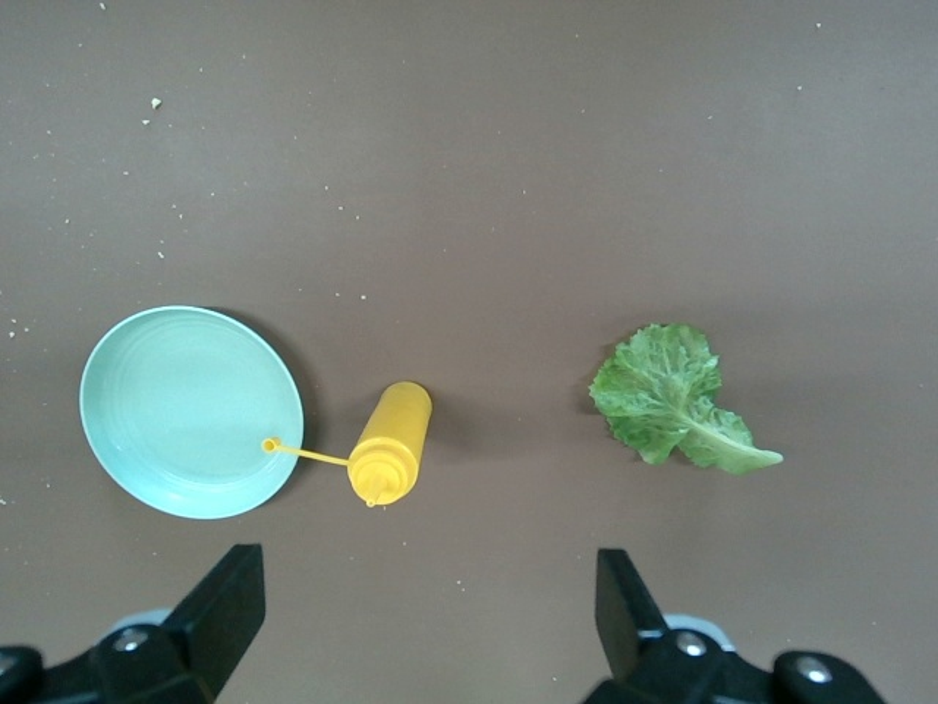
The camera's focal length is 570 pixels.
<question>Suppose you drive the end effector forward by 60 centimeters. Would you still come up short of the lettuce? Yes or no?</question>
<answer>no</answer>
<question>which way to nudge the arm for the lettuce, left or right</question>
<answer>right</answer>
